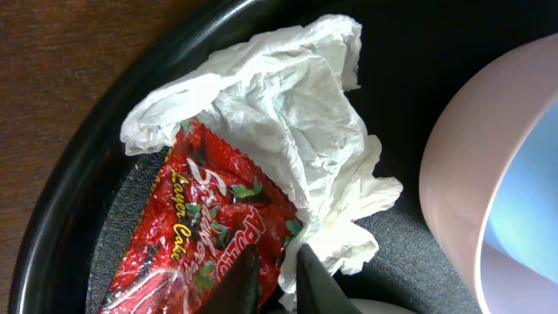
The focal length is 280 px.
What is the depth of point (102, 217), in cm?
10.8
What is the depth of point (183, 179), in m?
0.091
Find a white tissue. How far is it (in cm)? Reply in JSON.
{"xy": [262, 92], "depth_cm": 9.3}
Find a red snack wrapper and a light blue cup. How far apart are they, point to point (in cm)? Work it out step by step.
Red snack wrapper: at (218, 208), depth ≈ 9.0 cm
Light blue cup: at (521, 226), depth ≈ 9.2 cm
Gap across the image ≈ 10.0 cm
Depth gap = 9.2 − 9.0 = 0.2 cm
Total distance = √(gap across the image² + depth gap²) = √(10.0² + 0.2²) = 10.0 cm
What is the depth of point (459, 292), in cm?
15.3
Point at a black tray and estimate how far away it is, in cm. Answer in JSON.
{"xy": [432, 40], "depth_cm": 10.8}
